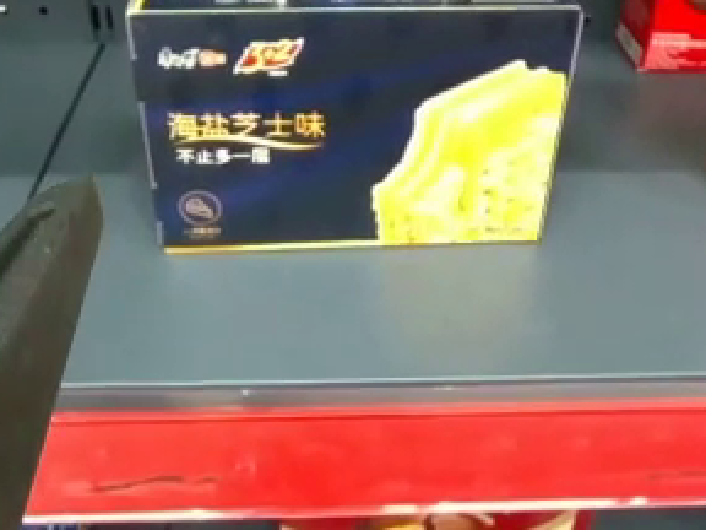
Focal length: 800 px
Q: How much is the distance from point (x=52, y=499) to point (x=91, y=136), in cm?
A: I get 18.7 cm.
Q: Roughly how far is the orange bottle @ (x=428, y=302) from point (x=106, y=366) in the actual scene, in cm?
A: I'd need a view that shows the orange bottle, and this one doesn't.
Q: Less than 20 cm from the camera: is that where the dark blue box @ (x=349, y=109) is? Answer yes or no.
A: no
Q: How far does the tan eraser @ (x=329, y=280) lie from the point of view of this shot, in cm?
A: No tan eraser in view, so I can't say.
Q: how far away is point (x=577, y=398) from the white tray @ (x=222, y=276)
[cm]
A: This photo doesn't show any white tray.
